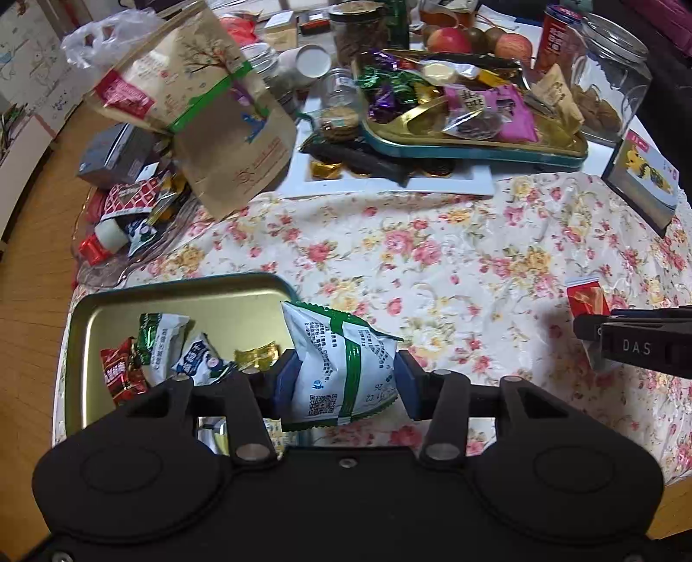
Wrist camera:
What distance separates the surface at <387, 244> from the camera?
roughly 31.8 centimetres

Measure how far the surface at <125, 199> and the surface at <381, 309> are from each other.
roughly 33.2 centimetres

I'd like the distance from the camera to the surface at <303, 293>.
roughly 30.8 centimetres

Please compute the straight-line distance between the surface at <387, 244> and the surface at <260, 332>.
roughly 15.1 centimetres

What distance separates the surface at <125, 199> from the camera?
roughly 32.1 centimetres

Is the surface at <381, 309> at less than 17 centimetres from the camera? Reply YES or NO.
NO

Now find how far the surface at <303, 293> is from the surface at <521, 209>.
roughly 24.7 centimetres

